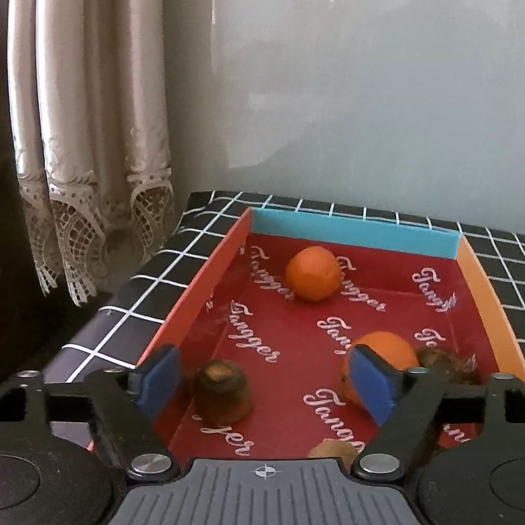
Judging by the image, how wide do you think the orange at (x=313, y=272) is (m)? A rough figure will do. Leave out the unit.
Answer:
0.04
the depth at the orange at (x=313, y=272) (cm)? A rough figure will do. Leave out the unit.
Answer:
27
